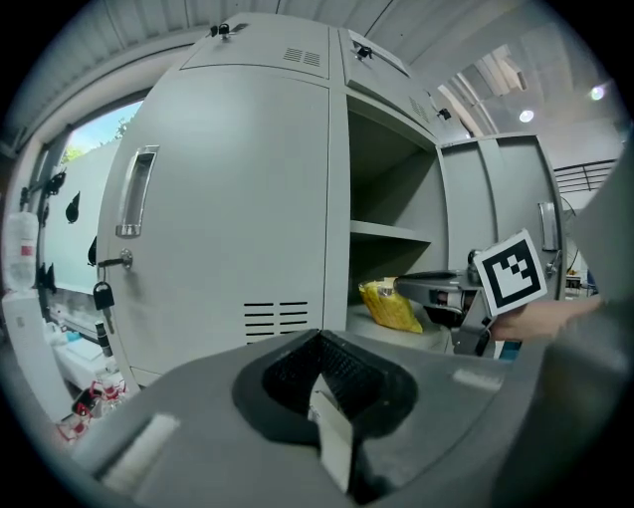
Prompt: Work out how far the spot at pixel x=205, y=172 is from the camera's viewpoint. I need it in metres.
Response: 0.122 metres.

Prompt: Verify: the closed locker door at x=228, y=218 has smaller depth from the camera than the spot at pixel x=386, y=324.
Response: Yes.

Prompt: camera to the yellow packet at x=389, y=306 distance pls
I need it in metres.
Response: 0.227 metres.

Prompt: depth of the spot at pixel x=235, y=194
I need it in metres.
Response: 0.133 metres.

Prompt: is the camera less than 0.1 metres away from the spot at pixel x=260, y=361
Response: Yes.

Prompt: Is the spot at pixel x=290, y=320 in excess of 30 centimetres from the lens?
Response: No.

